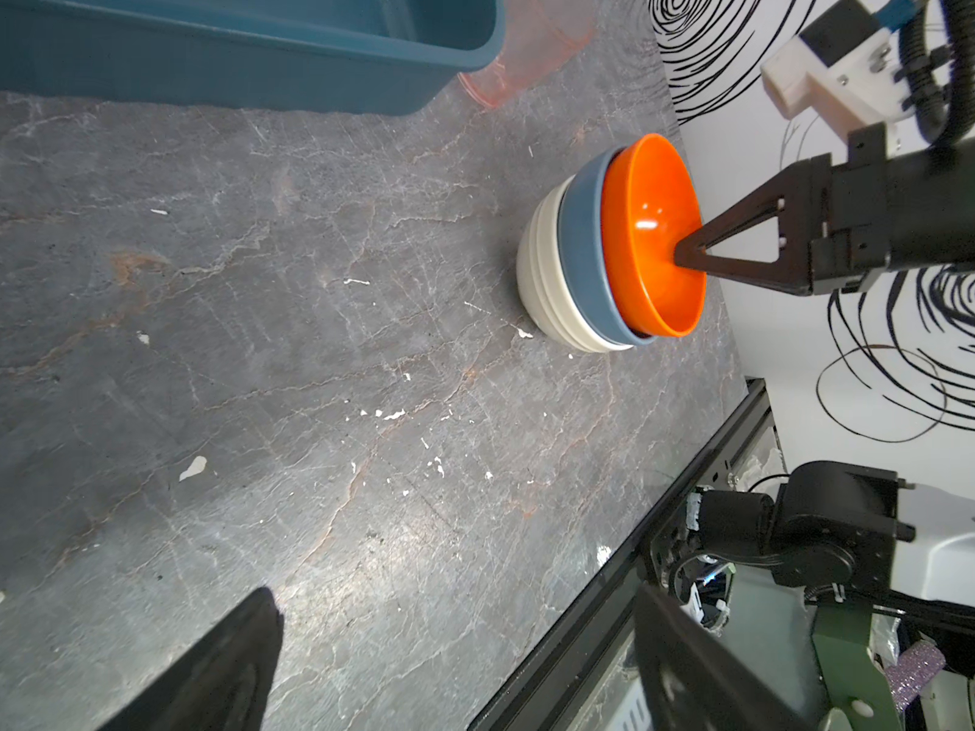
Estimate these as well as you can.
- Question for the scene: gripper goes 4.6 inches ahead in its facing direction — is the orange bowl seen at <651, 217> still beyond it? (yes/no)
- yes
- How do I get my jaws over to the dark teal plastic bin seen at <281, 54>? Need all three directions. Use a full sentence.
- Seen from the gripper's frame, the fingertips reach the dark teal plastic bin seen at <281, 54> by moving 2.6 inches left, 4.7 inches up and 5.2 inches forward.
- how far is the blue bowl seen at <582, 254> away from the gripper tips
Use a full sentence.
- The gap between the jaw tips and the blue bowl seen at <582, 254> is about 7.5 inches.
- Lateral offset, tool tip to the orange bowl seen at <651, 217>? Use a full sentence.
- The lateral offset of the orange bowl seen at <651, 217> from the gripper fingertips is 5.4 inches right.
